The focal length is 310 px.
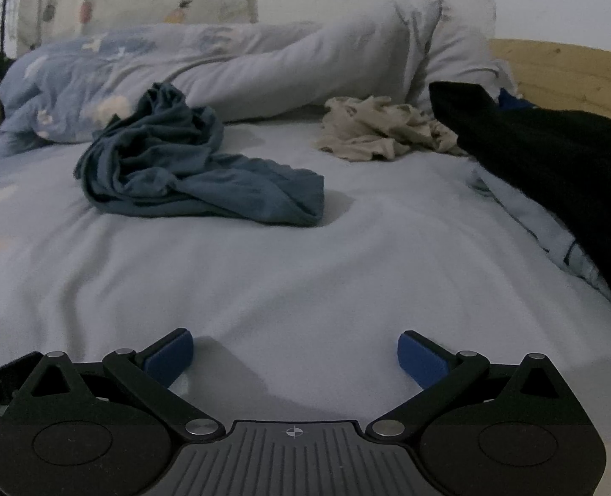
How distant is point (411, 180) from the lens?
1.191 ft

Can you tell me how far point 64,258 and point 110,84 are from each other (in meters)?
0.560

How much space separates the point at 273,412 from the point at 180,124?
1.257 ft

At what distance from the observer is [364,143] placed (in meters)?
0.446

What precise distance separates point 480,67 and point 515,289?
698 millimetres

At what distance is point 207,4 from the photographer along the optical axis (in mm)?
893

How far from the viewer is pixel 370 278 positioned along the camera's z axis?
190 mm

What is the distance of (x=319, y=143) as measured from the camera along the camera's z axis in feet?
1.531

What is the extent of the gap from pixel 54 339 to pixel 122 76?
0.654 metres

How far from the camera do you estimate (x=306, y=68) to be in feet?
1.822

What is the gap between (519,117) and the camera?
0.948 ft

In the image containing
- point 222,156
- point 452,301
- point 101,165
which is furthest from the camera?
point 222,156

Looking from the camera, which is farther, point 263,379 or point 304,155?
point 304,155

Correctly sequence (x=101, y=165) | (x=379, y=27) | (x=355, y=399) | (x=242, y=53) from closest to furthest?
1. (x=355, y=399)
2. (x=101, y=165)
3. (x=379, y=27)
4. (x=242, y=53)

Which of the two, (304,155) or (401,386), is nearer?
(401,386)

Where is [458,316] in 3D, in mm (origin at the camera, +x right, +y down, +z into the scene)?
(89, 38, 167)

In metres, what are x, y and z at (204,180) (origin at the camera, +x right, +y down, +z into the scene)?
(-0.083, -0.056, 0.253)

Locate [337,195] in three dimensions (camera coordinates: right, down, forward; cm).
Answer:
(3.1, -5.0, 30.3)

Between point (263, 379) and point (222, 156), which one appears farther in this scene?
point (222, 156)

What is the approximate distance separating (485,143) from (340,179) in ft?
0.542

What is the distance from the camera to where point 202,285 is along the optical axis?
6.81 inches

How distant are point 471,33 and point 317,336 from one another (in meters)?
0.855

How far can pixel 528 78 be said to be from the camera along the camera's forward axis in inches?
32.59
